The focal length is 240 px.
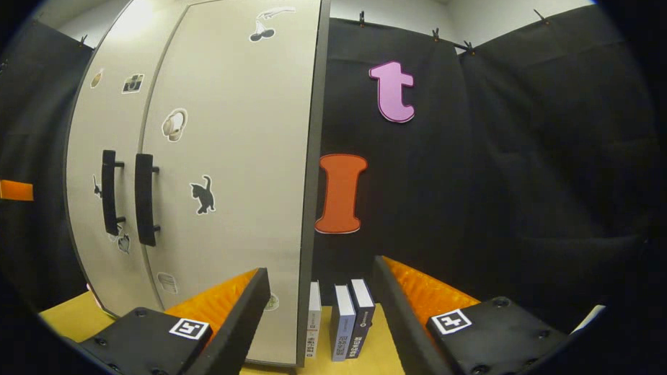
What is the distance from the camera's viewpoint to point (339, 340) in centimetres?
47.5

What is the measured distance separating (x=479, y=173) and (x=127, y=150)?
3.612ft

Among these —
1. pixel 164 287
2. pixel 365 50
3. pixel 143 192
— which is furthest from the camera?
pixel 365 50

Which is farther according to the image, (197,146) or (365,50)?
(365,50)

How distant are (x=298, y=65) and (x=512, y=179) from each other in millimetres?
856

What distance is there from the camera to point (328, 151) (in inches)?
29.98

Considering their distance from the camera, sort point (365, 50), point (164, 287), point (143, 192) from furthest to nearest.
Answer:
point (365, 50) > point (164, 287) > point (143, 192)

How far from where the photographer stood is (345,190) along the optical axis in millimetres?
787

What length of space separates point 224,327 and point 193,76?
14.03 inches

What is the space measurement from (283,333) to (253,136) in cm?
38.9

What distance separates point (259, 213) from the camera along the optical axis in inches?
11.88

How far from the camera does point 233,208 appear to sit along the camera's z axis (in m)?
0.292

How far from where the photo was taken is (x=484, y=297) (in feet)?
2.414

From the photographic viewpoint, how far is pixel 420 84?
2.632ft

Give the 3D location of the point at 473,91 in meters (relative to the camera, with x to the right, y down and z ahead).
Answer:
(0.635, -0.457, 0.804)

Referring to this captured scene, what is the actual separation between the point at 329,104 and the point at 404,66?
0.387 m

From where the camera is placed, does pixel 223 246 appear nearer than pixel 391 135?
Yes

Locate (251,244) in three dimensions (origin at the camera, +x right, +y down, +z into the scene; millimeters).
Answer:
(-115, 95, 304)

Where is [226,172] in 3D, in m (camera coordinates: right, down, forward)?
(-0.143, -0.021, 0.285)

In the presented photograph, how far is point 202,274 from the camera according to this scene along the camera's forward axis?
0.296m

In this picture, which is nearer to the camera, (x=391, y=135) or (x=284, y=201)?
(x=284, y=201)

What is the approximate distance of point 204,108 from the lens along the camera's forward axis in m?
0.268

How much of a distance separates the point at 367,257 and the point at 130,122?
84.0 cm
